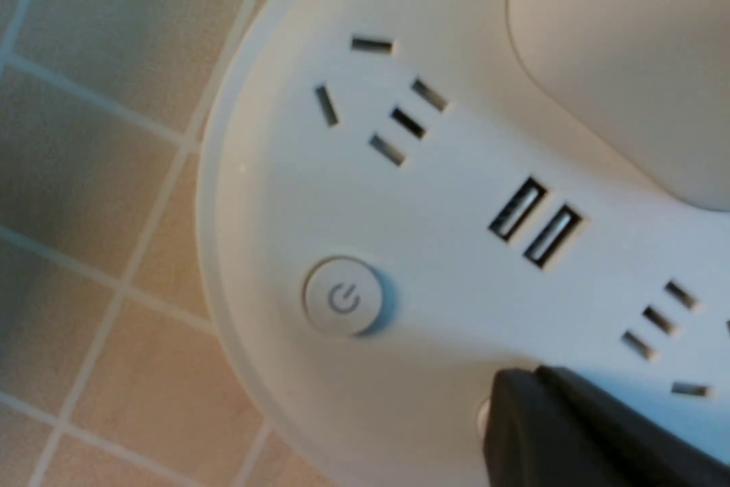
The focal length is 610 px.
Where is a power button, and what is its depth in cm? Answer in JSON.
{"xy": [343, 295], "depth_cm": 12.0}
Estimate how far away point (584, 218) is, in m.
0.119
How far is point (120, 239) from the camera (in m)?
0.151
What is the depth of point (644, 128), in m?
0.101
